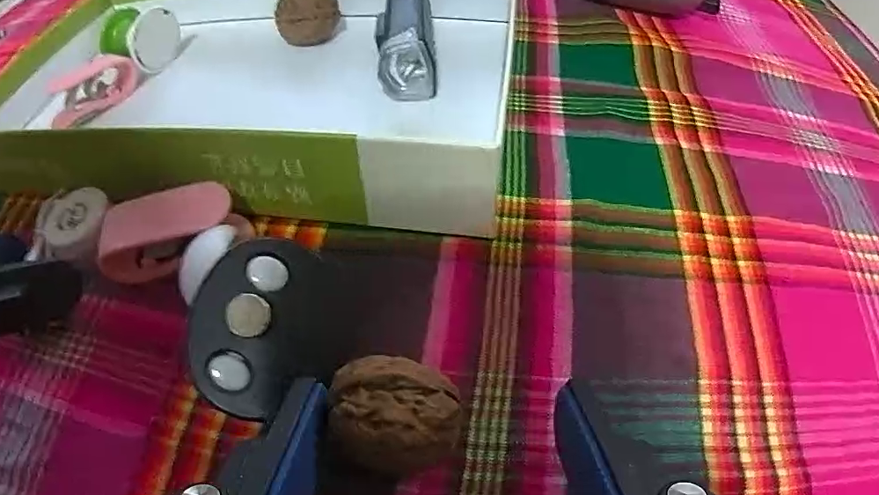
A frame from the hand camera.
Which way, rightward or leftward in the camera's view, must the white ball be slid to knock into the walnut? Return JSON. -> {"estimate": "rightward"}
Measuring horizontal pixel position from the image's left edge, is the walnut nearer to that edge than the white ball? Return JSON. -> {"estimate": "no"}
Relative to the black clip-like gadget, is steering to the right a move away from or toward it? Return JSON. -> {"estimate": "away from"}
